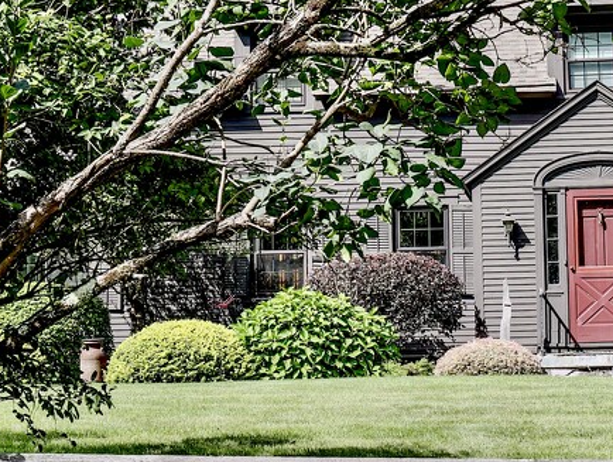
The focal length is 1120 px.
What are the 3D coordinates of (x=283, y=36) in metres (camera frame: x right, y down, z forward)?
(-0.09, -0.83, 4.83)

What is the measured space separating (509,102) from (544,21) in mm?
426

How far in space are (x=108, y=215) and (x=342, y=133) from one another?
1.94m

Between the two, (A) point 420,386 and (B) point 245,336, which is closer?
(A) point 420,386

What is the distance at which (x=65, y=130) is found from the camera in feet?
17.6

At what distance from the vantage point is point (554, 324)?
2076 cm

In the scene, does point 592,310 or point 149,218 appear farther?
point 592,310

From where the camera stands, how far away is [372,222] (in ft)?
72.6

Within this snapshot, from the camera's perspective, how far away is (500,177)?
20.9 metres

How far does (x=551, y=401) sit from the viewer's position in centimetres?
1369

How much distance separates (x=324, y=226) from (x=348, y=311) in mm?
14151

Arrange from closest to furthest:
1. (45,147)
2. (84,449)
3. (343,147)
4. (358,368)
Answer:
(343,147) → (45,147) → (84,449) → (358,368)

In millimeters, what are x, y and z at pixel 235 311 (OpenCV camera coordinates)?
(-1358, 1574, 22030)

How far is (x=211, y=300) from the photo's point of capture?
2196 centimetres

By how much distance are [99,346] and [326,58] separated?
1545cm

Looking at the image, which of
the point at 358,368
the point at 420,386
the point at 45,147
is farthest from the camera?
the point at 358,368

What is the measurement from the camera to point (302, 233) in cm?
540

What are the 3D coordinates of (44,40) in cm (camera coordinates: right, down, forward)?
(-110, -81, 498)

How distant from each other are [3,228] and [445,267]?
1644 centimetres

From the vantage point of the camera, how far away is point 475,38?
206 inches

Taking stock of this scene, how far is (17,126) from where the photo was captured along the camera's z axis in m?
4.80

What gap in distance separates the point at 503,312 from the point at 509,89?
50.0 feet

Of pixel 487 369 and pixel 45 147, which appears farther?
pixel 487 369
